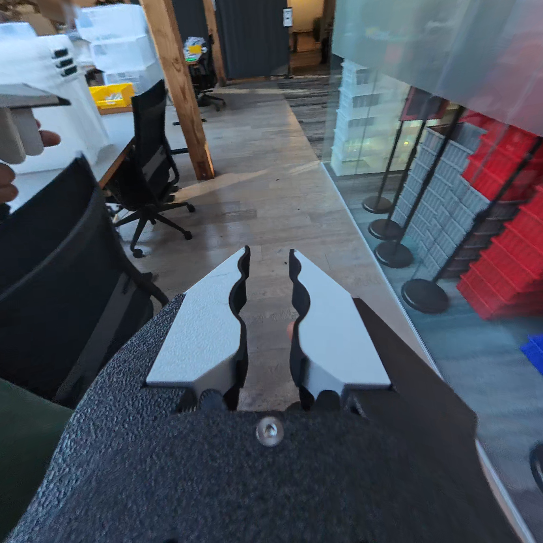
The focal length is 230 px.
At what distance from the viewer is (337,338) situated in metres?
0.076

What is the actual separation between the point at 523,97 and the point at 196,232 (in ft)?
6.099

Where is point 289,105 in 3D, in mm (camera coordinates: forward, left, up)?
(4341, -342, 3166)

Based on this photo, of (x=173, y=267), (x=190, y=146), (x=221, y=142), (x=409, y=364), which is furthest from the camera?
(x=221, y=142)

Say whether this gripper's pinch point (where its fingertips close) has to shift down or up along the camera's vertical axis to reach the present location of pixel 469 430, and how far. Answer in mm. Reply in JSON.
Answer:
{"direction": "down", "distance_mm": 53}

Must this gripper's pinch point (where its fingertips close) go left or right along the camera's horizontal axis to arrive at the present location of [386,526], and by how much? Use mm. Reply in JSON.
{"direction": "right", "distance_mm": 19}

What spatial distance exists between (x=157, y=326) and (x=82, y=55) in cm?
352.8

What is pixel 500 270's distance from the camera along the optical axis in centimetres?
112.7

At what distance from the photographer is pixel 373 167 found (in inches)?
91.62

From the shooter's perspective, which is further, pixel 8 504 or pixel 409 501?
pixel 8 504

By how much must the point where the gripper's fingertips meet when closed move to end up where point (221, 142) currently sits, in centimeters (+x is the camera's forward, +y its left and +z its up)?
(311.6, 71.2, 183.8)

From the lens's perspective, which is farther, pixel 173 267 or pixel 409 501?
pixel 173 267

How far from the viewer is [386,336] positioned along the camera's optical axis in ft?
0.251

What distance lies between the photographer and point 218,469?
1.74 inches

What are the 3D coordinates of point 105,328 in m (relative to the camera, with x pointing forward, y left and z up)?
(0.689, 0.503, -0.173)

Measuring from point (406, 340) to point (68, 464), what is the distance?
1.425 m

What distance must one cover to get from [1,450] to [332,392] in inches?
13.67

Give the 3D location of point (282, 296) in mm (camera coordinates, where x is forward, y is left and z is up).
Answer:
(1443, -67, -159)

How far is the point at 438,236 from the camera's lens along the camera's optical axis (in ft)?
4.570

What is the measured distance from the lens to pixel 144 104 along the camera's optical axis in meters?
1.173

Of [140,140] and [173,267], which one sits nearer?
[140,140]

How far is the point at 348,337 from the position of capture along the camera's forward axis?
0.250 ft

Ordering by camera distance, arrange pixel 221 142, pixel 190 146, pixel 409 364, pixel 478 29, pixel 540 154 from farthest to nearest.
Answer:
pixel 221 142 > pixel 190 146 > pixel 540 154 > pixel 478 29 > pixel 409 364

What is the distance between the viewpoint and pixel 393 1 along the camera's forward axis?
111.0 cm

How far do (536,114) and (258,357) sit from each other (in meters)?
1.303

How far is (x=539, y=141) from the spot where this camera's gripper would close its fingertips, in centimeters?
113.1

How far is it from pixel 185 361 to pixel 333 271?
5.101ft
